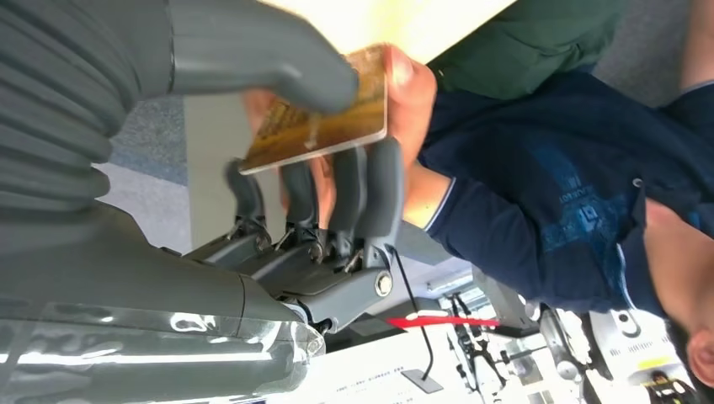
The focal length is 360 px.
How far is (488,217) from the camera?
1.390 ft

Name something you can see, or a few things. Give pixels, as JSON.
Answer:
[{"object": "card", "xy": [324, 118]}]
